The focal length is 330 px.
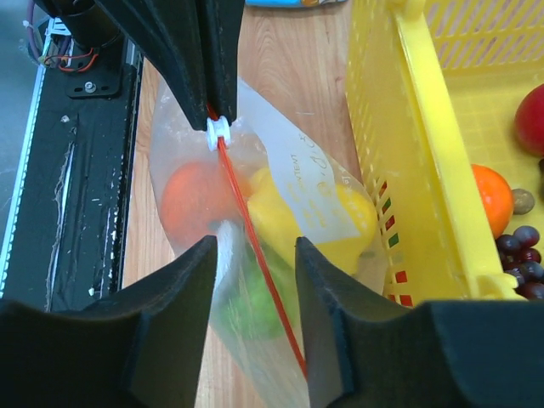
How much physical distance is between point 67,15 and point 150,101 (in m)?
0.127

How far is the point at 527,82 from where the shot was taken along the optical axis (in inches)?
15.89

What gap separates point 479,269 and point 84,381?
0.129 meters

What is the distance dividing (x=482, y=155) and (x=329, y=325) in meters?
0.404

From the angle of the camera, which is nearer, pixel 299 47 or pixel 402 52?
pixel 402 52

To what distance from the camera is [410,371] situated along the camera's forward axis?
0.117ft

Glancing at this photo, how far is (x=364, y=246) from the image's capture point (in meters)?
0.214

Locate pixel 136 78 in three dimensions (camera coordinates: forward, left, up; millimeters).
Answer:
(438, 178, 164)

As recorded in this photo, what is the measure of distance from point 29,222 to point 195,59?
36.7 centimetres

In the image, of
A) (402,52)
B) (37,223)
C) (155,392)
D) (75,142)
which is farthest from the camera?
(75,142)

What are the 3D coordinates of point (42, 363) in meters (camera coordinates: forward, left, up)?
(0.038, 0.027, -0.019)

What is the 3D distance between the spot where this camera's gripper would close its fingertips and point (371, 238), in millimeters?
103

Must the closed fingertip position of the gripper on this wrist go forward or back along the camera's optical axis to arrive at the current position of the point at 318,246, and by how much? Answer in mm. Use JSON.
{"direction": "forward", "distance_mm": 36}

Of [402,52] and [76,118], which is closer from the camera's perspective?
[402,52]

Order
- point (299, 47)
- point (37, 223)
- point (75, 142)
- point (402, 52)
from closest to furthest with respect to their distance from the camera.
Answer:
point (402, 52)
point (37, 223)
point (75, 142)
point (299, 47)

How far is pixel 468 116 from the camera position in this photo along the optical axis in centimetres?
39.4

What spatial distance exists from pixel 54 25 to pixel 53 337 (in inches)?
22.83

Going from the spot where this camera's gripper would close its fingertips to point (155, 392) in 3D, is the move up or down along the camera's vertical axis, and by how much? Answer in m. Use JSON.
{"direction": "down", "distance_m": 0.022}

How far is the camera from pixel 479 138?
38.6 centimetres

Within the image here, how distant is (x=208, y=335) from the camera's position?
0.338m

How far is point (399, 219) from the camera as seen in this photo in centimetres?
24.6

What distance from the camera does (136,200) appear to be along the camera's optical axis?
1.265ft

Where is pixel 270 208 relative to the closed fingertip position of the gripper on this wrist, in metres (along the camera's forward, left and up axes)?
(0.029, -0.007, 0.016)

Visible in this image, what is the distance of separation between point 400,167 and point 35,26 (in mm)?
541

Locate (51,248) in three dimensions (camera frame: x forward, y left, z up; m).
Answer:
(0.369, 0.246, -0.053)

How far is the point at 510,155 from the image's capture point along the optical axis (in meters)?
0.378

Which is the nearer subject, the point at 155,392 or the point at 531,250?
the point at 155,392
